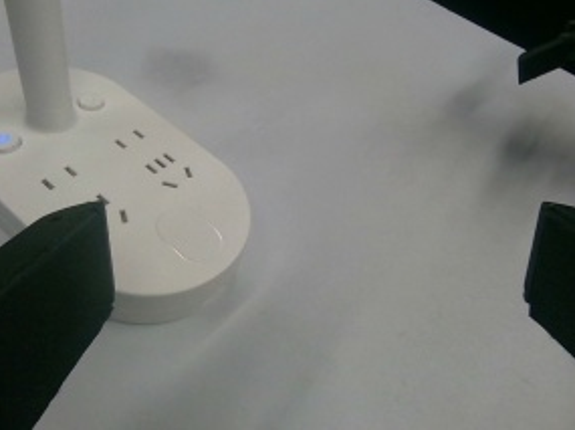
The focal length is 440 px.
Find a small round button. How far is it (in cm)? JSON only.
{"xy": [3, 142], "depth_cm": 21.8}
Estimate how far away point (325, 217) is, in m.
0.28
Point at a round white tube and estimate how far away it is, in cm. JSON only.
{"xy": [47, 83], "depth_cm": 21.0}
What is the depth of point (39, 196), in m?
0.20
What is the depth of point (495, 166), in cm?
36.9
